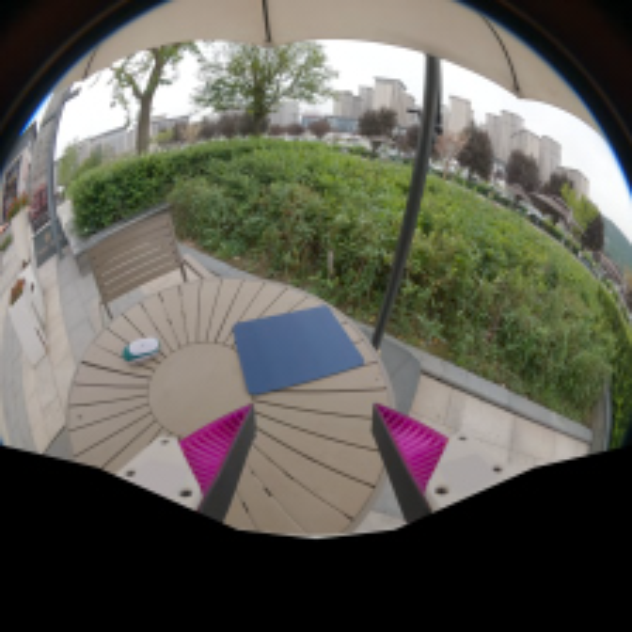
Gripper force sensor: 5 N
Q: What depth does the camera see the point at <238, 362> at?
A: 0.498 meters
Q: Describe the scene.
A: An outdoor patio is seen through a fisheye lens, with a table holding a flat blue item and a small white and green object. A chair stands nearby under a pale canopy, and greenery runs along the paving. Trees and tall buildings rise in the background under a pale sky.
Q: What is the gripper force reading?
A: 5 N
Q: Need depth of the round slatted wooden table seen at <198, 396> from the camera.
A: 0.422 meters
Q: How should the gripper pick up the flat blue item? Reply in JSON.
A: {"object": "flat blue item", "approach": "slide it partly over the table edge, then pinch that edge", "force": "gentle", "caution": "keep it level and avoid bending it"}
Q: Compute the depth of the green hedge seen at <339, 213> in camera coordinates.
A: 1.720 meters
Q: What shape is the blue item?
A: It is a flat rectangle.
